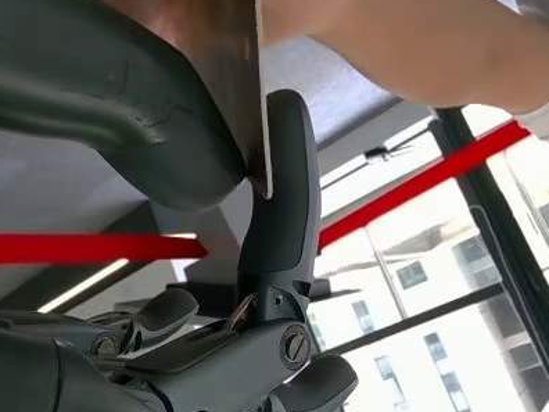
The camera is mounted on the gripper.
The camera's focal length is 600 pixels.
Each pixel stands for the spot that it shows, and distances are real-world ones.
- Euclidean distance the point at (509, 236) to the point at (459, 276): 0.4 meters
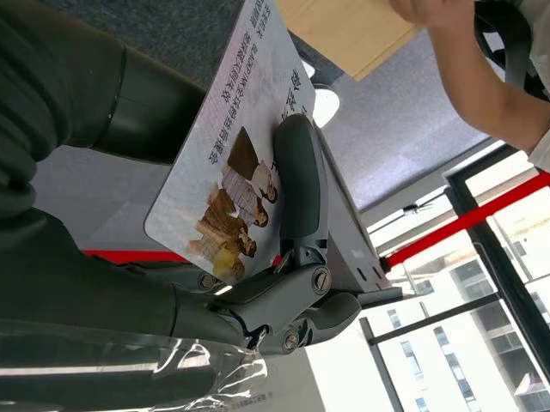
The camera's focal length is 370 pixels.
- Euclidean distance the point at (469, 270) to the point at (154, 20): 3.2 meters
